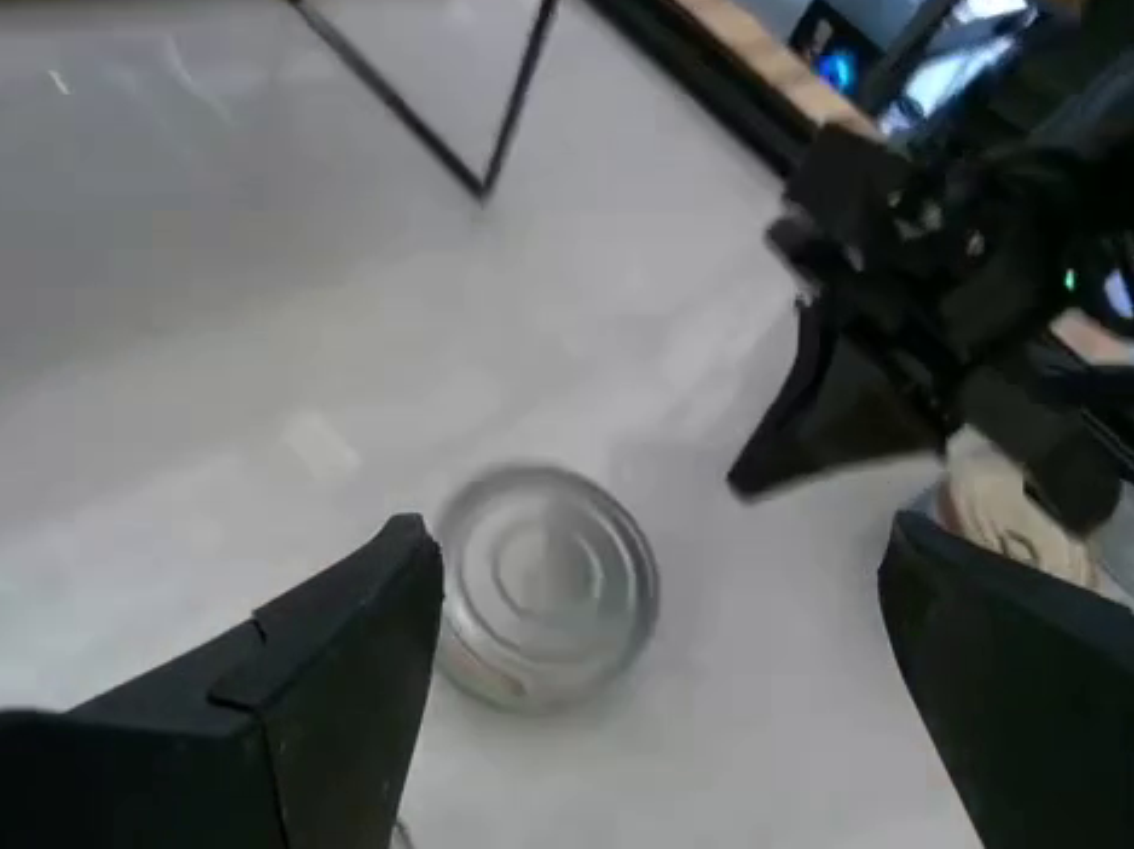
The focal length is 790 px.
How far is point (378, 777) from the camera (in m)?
0.083
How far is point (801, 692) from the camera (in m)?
0.337
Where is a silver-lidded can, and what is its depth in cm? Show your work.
Pixel: (547, 555)
Opposite edges: (544, 467), (549, 706)
Apparent size = sqrt((549 - 544)**2 + (706 - 467)**2) = 239 px
Actual size ~ 10.4 cm
Depth = focal length * actual size / apparent size = 790 * 10.4 / 239 = 34.4 cm
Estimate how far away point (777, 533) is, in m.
0.385
